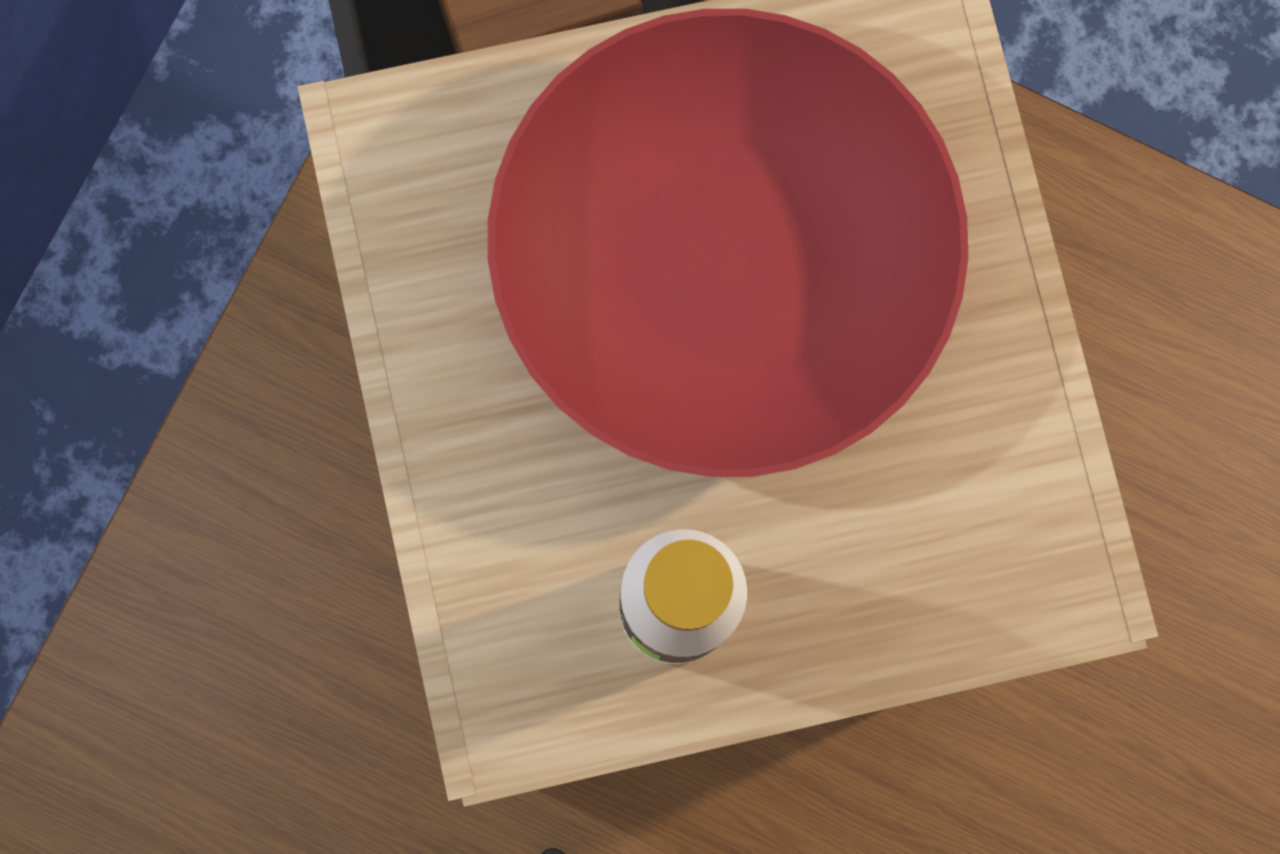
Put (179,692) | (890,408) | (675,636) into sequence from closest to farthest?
(675,636), (890,408), (179,692)

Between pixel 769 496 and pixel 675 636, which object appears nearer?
pixel 675 636

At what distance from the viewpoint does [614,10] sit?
87.9 centimetres

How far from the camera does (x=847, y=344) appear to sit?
0.805 meters

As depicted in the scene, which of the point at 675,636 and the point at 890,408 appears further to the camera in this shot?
the point at 890,408

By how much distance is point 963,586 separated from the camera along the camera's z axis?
0.801 m

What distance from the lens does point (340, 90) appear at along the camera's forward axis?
827 mm

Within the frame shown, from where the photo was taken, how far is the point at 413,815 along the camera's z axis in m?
1.275

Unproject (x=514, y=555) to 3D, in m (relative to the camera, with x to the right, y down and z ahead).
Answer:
(-0.050, 0.051, 0.799)

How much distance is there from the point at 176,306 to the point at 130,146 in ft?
0.548

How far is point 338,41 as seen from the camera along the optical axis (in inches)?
33.85

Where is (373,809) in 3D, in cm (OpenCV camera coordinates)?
(-16.9, 24.2, 127.6)

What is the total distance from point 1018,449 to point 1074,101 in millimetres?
1259

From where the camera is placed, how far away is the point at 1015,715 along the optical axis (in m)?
1.292

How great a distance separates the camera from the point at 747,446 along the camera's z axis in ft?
2.569

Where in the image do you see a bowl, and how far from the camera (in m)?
(727, 242), 0.816 m

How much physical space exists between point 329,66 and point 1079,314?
3.038 ft

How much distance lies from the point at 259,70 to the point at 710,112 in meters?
1.251
